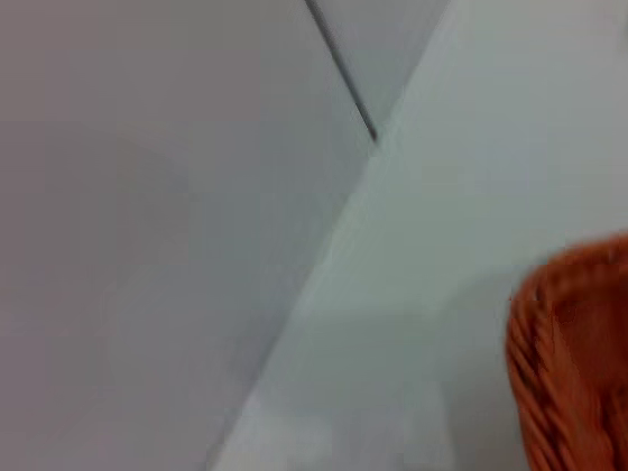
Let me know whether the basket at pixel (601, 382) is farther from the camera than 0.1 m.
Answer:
yes
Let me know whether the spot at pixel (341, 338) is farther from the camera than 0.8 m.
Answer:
no
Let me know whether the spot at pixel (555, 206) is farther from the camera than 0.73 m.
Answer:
no
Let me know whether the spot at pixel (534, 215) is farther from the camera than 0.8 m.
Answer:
no
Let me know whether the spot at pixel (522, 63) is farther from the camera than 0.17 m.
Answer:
yes
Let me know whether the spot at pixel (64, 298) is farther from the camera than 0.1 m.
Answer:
yes
